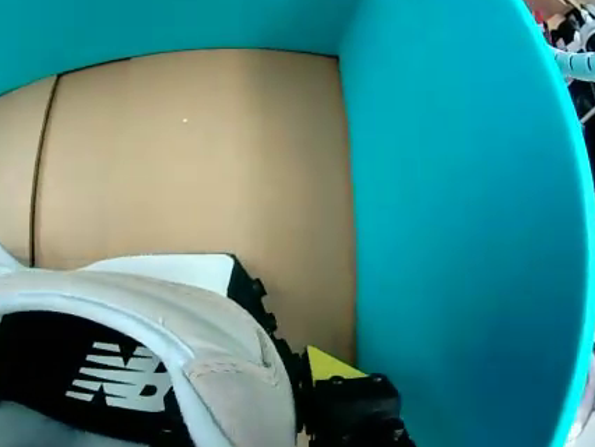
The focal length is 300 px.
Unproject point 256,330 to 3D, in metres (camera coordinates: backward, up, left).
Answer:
(-0.086, -0.033, 0.013)

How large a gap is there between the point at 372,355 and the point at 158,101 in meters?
0.193

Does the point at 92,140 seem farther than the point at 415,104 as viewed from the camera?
Yes

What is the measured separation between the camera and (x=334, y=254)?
167mm

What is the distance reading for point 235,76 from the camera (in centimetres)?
16.9

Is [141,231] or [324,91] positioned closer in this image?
[141,231]

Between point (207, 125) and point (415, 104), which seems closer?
point (415, 104)

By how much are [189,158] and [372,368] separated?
15.3cm

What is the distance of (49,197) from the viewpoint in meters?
0.143

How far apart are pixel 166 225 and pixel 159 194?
0.060 feet

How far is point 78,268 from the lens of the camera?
0.466 feet

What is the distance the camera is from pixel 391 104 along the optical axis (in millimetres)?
115

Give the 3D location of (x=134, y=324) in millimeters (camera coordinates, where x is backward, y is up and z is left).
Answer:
(-64, -26, 41)

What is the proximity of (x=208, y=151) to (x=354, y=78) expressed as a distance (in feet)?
0.309

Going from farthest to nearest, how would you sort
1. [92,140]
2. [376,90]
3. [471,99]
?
1. [92,140]
2. [376,90]
3. [471,99]

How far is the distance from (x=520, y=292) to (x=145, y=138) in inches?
7.42

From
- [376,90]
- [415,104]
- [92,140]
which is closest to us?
[415,104]

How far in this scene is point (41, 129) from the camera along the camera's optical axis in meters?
0.144

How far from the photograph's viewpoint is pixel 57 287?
65mm

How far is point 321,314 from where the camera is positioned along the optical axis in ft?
0.530

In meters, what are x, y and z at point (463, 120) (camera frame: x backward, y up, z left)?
(-0.072, 0.030, -0.048)

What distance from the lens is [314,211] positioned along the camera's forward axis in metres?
0.167

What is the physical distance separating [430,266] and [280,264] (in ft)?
0.289
